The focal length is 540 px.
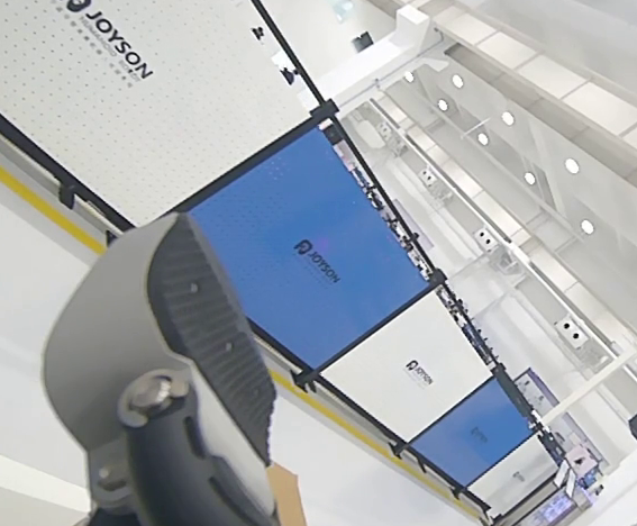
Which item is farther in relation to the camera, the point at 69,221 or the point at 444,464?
the point at 444,464

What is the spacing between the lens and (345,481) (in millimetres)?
3305

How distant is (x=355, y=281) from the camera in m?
3.32

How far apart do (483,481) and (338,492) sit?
307.5cm

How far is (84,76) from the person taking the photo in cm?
226.0

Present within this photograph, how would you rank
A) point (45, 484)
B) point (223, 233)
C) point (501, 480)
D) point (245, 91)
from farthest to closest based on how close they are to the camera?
point (501, 480) > point (223, 233) > point (245, 91) > point (45, 484)

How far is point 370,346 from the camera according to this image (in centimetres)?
370.1

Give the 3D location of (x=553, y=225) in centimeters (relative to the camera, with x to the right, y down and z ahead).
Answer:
(542.0, -85.4, 1182.8)

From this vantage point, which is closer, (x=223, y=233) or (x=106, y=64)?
(x=106, y=64)

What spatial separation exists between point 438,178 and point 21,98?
36.606 feet

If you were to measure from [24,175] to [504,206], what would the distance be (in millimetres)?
11387

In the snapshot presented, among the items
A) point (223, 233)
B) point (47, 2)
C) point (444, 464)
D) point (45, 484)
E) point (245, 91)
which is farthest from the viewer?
point (444, 464)

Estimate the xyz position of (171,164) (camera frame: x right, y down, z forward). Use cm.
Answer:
(-63.3, -43.5, 258.2)

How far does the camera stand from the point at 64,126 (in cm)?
236.1

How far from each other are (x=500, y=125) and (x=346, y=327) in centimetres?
1061.0

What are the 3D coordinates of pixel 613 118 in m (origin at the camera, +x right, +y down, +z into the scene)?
(5.421, -2.715, 8.985)

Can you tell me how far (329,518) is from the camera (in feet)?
9.28

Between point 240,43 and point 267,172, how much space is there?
2.074 ft

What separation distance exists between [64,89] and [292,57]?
2.828 ft

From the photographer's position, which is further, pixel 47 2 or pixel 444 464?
pixel 444 464

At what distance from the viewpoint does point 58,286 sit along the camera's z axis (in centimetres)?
215.9

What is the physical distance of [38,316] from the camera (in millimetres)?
1964

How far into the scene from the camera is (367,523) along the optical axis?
10.495 ft
